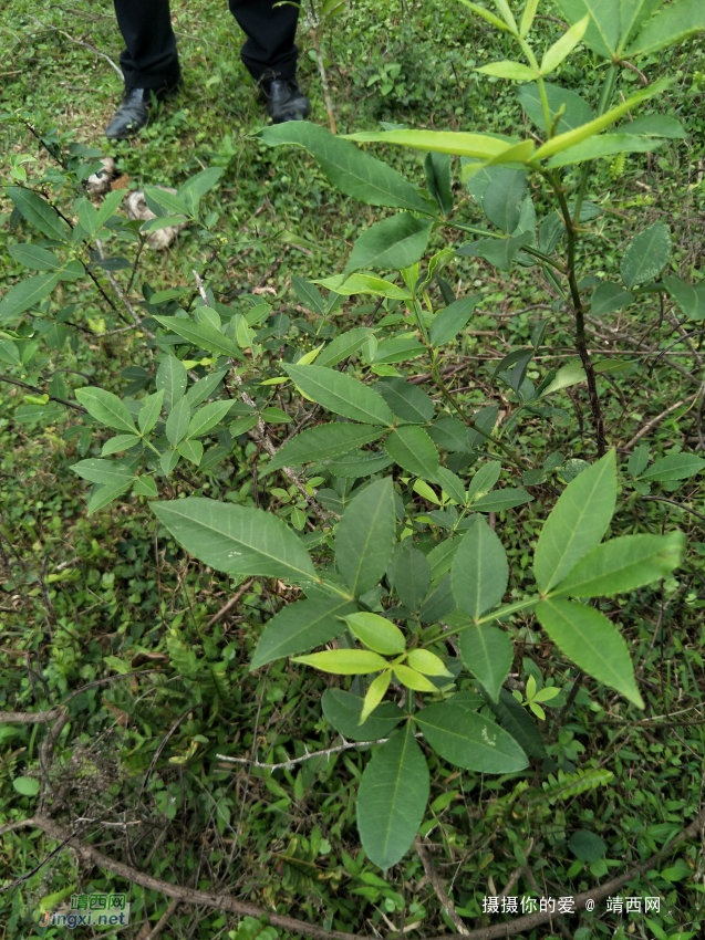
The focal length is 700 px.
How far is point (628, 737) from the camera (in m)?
0.84
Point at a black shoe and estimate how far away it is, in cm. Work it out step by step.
Location: (135, 112)
Endpoints: (106, 136), (179, 83)
Size in the image = √((179 - 106)² + (136 - 83)²) = 90 px
True size ≈ 22.2 cm
Distance from the camera = focal length × true size / size in the image = 700 × 22.2 / 90 = 172.7 cm
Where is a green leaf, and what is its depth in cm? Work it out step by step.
Location: (438, 142)
Endpoints: (348, 135), (511, 146)
Size in the image = √((511 - 348)² + (146 - 135)²) = 163 px
True size ≈ 7.8 cm
Distance from the camera = focal length × true size / size in the image = 700 × 7.8 / 163 = 33.5 cm
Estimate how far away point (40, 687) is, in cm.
101.9
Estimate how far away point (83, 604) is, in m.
1.10
